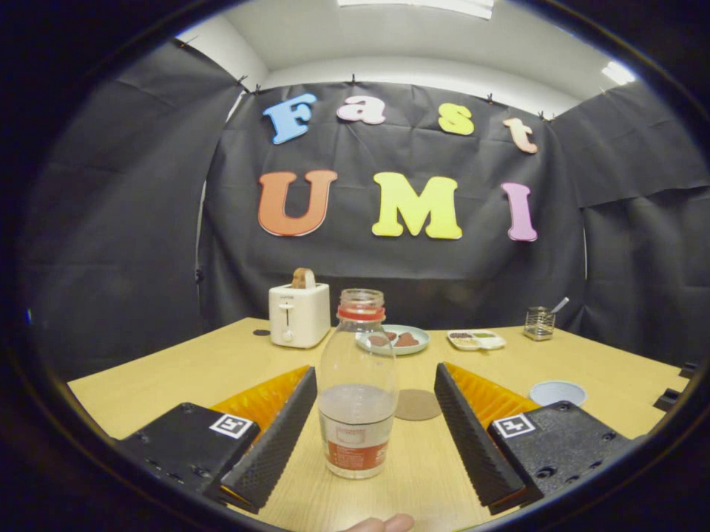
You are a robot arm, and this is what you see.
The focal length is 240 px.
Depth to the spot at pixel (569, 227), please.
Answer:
81.5cm
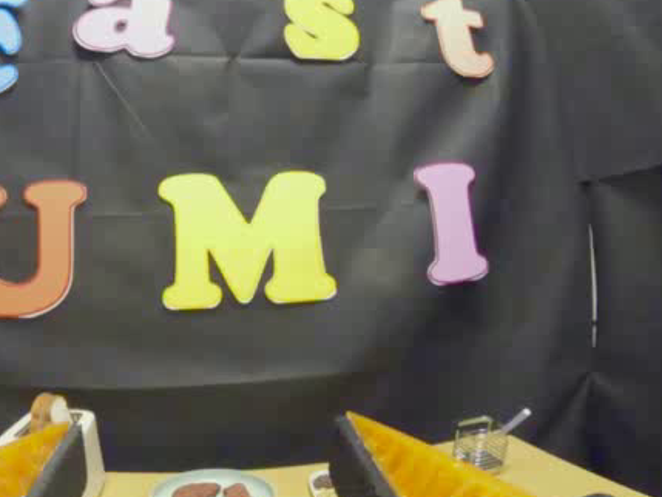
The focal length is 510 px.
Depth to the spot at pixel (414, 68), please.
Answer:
115.6cm
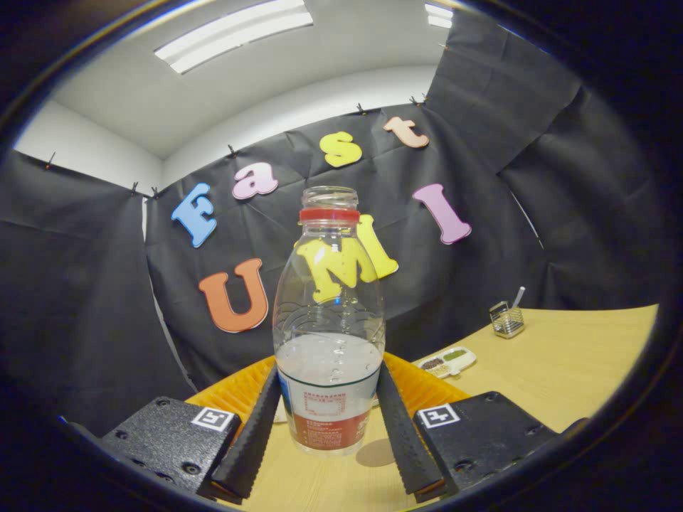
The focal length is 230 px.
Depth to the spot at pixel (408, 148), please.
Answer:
103.0cm
